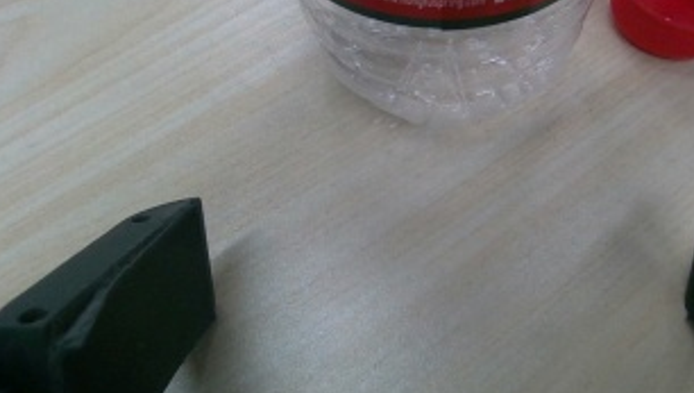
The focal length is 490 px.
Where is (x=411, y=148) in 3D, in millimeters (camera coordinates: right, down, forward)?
(15, -11, 113)

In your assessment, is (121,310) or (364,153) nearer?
(121,310)

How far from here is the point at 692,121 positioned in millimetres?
110

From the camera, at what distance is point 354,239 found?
105 mm

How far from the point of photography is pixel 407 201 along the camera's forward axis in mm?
108

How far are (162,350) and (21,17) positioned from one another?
0.378 feet

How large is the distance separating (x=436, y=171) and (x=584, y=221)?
0.034m

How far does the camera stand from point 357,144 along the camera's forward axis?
115mm

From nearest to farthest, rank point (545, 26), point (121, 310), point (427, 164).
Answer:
point (121, 310)
point (545, 26)
point (427, 164)

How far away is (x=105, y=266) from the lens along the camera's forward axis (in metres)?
0.065

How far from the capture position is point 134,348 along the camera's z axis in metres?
0.067

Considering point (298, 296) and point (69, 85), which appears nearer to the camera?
point (298, 296)

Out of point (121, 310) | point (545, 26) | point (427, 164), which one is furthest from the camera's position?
point (427, 164)

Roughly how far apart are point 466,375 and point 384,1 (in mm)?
70

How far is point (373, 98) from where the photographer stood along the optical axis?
114mm

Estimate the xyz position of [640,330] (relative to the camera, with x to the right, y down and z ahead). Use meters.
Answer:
(0.058, 0.026, 0.092)

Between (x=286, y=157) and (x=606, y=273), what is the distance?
7.4cm

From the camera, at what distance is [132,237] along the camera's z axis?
0.237 feet

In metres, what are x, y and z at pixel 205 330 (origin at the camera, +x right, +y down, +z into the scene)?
(-0.025, 0.024, 0.093)

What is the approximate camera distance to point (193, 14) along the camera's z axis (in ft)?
0.448

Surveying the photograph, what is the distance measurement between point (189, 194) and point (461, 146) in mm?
62

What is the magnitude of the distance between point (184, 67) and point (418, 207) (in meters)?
0.070
